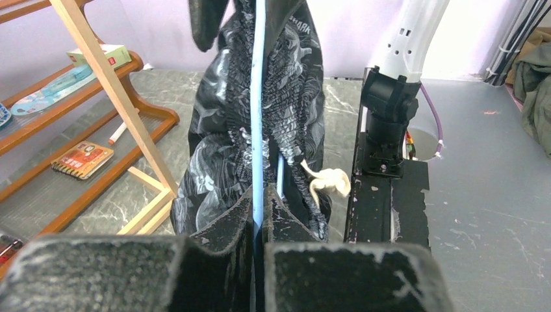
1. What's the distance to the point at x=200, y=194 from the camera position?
The point at x=200, y=194 sits about 203 millimetres away.
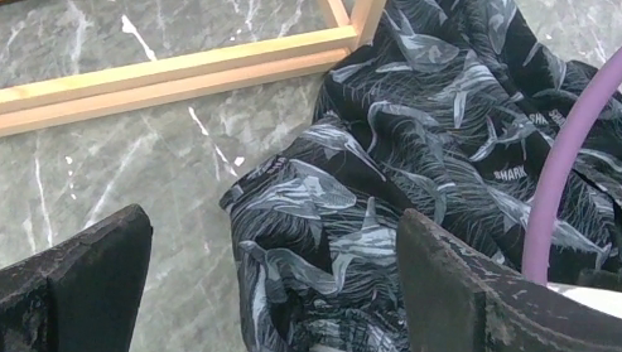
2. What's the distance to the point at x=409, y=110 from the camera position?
The point at x=409, y=110 sits about 414 millimetres away.
